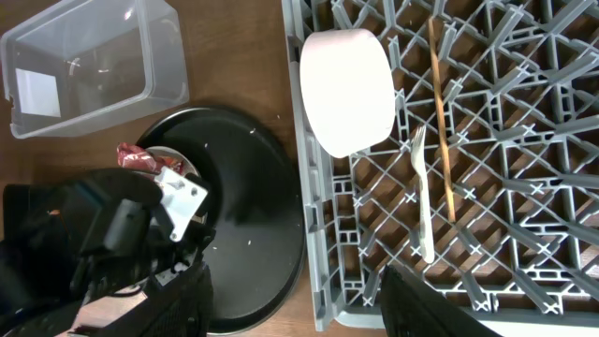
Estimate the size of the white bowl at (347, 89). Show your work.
Physical size ≈ 10.7 cm
Opposite edges: (339, 30), (355, 152)
Size in pixels = √((355 − 339)² + (152 − 30)²) = 123 px
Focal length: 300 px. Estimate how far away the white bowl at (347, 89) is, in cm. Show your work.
Depth = focal length × physical size ÷ size in pixels = 300 × 10.7 ÷ 123 = 26.1 cm
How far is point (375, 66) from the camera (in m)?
0.255
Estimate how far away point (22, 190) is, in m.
0.649
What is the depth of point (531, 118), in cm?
33.4
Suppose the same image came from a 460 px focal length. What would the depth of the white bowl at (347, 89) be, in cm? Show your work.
Depth = focal length × physical size ÷ size in pixels = 460 × 10.7 ÷ 123 = 40.0 cm
